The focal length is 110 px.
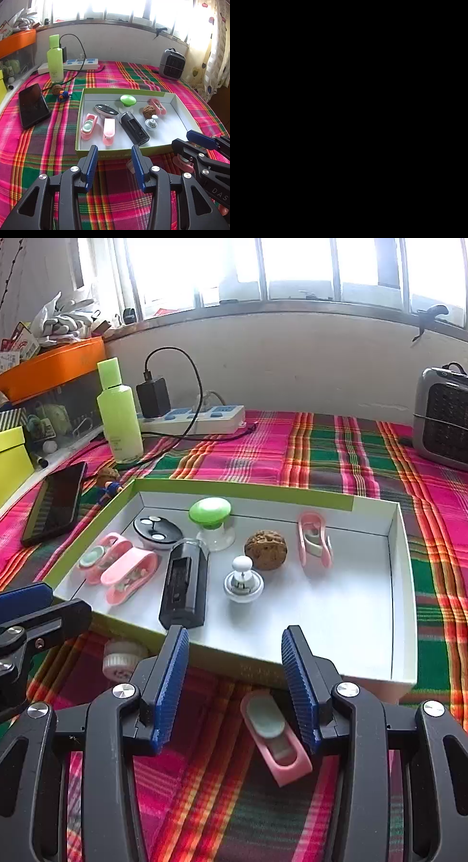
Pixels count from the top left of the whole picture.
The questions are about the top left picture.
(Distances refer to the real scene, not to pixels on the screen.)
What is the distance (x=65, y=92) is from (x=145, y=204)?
270 millimetres

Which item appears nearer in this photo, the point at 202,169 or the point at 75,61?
the point at 202,169

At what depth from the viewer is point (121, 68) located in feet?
1.411

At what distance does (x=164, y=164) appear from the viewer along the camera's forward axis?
160 mm

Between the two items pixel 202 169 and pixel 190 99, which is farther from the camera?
pixel 190 99

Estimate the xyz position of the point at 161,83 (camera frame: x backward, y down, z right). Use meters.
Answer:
(-0.385, -0.124, 0.180)

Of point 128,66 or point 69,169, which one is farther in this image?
point 128,66

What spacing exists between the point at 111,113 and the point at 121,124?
1.15 inches

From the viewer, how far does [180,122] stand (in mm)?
236

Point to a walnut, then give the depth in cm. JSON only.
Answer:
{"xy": [149, 110], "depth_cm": 21.7}

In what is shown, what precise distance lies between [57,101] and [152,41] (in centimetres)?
60.0

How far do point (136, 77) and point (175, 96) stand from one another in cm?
17.5

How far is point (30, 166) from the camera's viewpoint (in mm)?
124

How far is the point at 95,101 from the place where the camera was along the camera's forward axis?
250 millimetres

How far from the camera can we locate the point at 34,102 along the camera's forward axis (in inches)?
8.38

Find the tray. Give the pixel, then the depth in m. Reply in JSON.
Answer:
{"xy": [123, 156], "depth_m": 0.149}

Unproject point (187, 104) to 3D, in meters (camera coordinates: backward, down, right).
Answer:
(-0.309, -0.039, 0.244)

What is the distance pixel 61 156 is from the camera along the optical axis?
0.149m

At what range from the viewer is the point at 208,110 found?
313 mm
